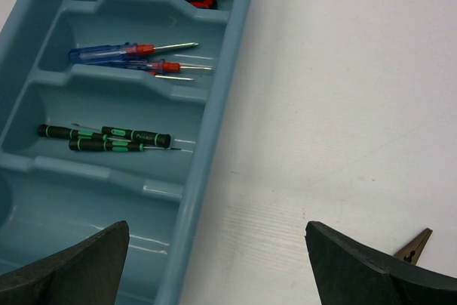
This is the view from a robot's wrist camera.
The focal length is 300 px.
1. Would the part of the tray at column 45, row 195 survive a crop that discards the right half of the image?
A) yes
B) no
A) yes
2. From the camera's view, to which side is the screwdriver at column 99, row 54 displaced from the gripper, right or left?
A) right
B) left
B) left
